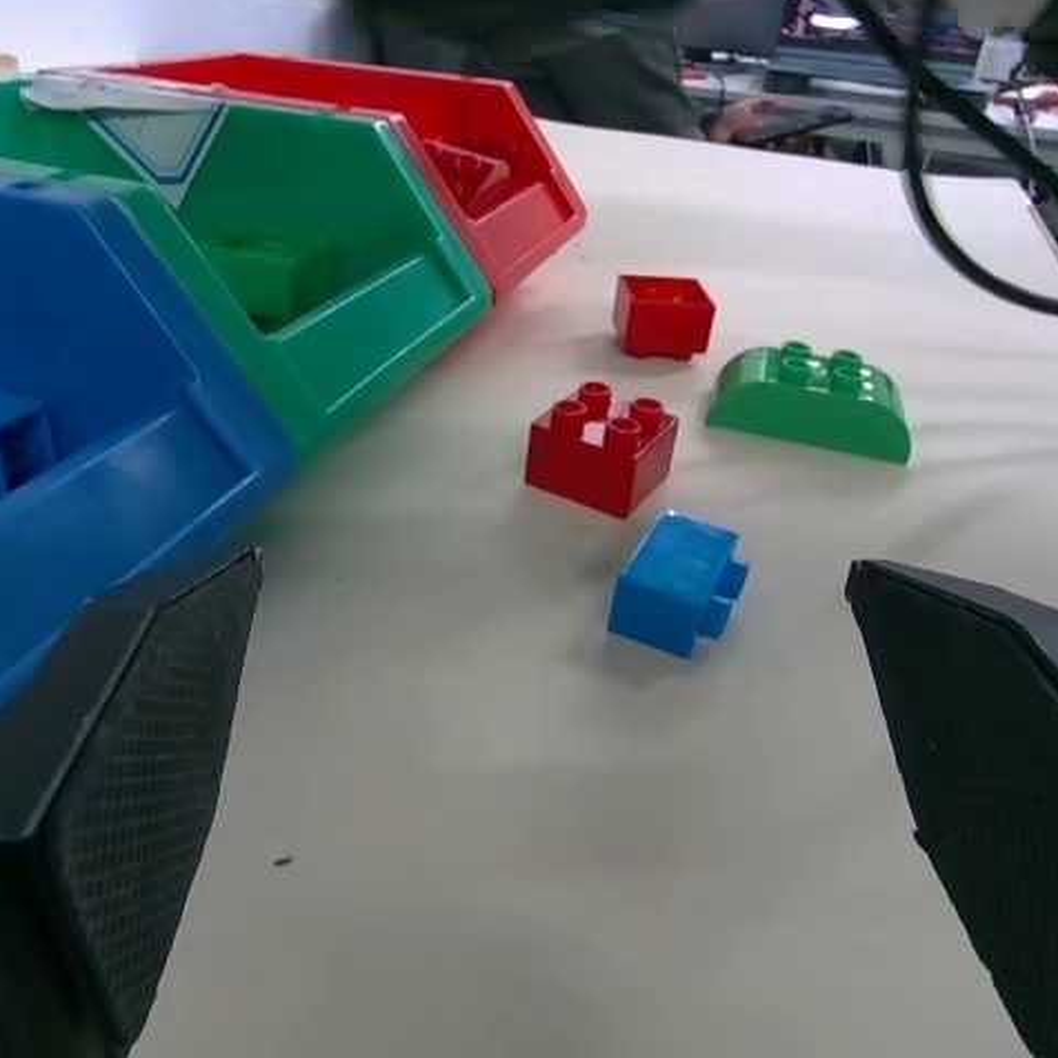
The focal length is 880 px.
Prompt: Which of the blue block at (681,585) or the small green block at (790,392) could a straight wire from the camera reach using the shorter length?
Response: the blue block

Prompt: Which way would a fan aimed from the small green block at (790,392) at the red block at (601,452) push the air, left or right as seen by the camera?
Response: left

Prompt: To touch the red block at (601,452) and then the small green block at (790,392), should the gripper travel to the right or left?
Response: right

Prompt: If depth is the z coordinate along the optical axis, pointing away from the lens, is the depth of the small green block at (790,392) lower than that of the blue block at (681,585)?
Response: no

